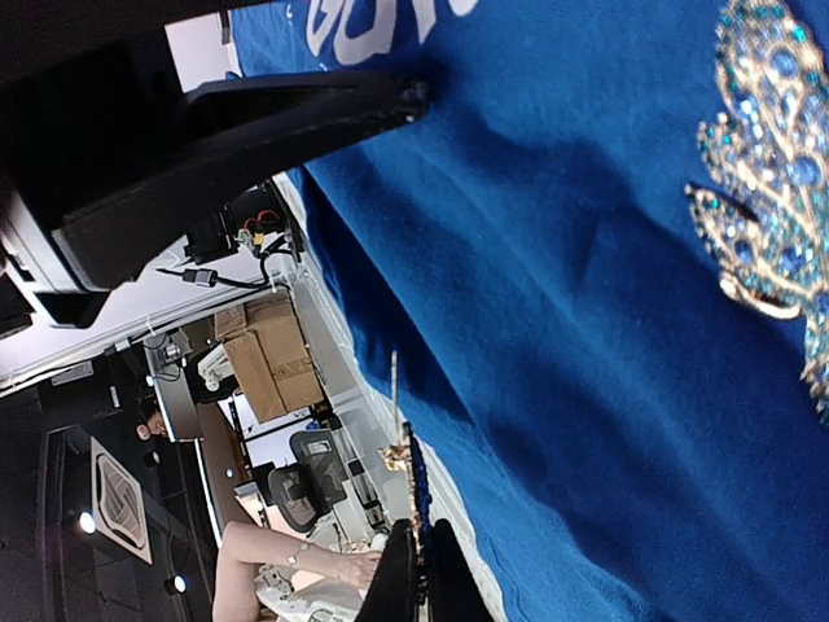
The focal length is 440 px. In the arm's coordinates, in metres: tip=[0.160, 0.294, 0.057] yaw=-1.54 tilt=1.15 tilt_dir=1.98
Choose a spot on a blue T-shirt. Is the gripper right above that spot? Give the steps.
Blue T-shirt: at (617, 417)
Going straight down, the gripper lands at: (516, 488)
Error right in the picture ≈ 0.010 m
Error up in the picture ≈ 0.045 m
Picture right, in the arm's axes = (cos(yaw), sin(yaw)) = (cos(-1.54), sin(-1.54)) = (0.031, -1.000)
Picture up, in the arm's axes = (-sin(yaw), cos(yaw)) = (1.000, 0.031)
Move = error right × picture right + error up × picture up = 0.010 × (0.031, -1.000) + 0.045 × (1.000, 0.031) = (0.045, -0.009) m
New position = tip + move = (0.160, 0.294) + (0.045, -0.009) = (0.205, 0.285) m
Distance to move = √(0.045² + (-0.009)²) = 0.046 m
Lined up (within 0.02 m)? 0.046 ≥ 0.02, so no
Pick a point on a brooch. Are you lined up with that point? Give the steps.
Brooch: at (764, 227)
Going straight down, the gripper lands at: (516, 488)
Error right in the picture ≈ 0.016 m
Error up in the picture ≈ 0.085 m
Picture right, in the arm's axes = (cos(yaw), sin(yaw)) = (cos(-1.54), sin(-1.54)) = (0.031, -1.000)
Picture up, in the arm's axes = (-sin(yaw), cos(yaw)) = (1.000, 0.031)
Move = error right × picture right + error up × picture up = 0.016 × (0.031, -1.000) + 0.085 × (1.000, 0.031) = (0.085, -0.013) m
New position = tip + move = (0.160, 0.294) + (0.085, -0.013) = (0.245, 0.281) m
Distance to move = √(0.085² + (-0.013)²) = 0.086 m
Lined up (within 0.02 m)? 0.086 ≥ 0.02, so no
